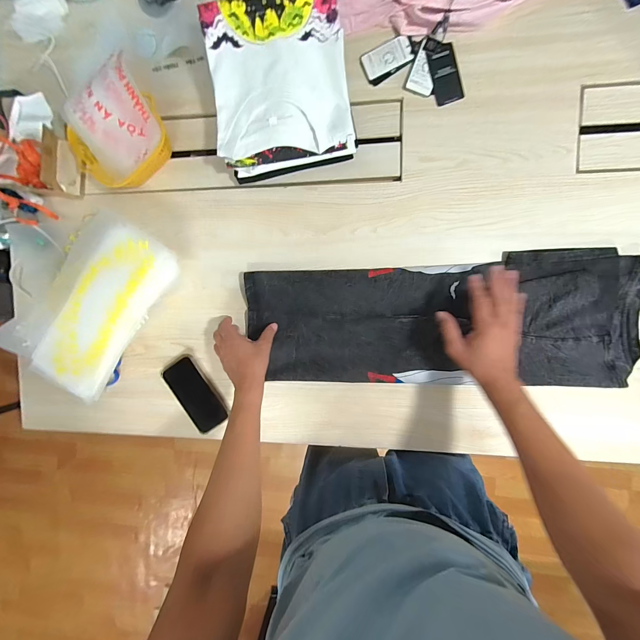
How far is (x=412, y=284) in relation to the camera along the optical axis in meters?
0.576

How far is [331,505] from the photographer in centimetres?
50.1

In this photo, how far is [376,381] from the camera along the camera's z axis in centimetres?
58.7

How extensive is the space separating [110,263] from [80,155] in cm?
23.8

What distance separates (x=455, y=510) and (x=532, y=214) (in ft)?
1.717

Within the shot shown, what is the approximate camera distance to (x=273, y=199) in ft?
2.009

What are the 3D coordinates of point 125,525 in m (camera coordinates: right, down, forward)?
(-1.029, 1.086, 1.618)

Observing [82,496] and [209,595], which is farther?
[82,496]

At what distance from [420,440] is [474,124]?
60.1 cm

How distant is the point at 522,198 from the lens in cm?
56.0

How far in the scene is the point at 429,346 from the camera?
0.576 meters

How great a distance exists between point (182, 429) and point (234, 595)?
0.393 meters

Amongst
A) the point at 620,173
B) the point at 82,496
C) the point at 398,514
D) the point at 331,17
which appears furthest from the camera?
the point at 82,496

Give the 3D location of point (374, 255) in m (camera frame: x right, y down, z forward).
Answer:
(0.107, -0.126, 0.599)

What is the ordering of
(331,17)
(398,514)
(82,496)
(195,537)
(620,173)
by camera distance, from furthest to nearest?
(82,496) → (620,173) → (331,17) → (398,514) → (195,537)

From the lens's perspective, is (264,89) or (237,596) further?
(264,89)

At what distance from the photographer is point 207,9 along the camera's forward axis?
482 millimetres

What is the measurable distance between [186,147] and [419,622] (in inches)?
31.85

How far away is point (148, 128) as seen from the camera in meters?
0.574

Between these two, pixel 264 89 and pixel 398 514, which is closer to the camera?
pixel 398 514

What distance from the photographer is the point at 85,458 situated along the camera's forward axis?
1.570m

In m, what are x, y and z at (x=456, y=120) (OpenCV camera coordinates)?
(0.250, -0.365, 0.560)

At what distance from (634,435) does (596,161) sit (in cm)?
50.8
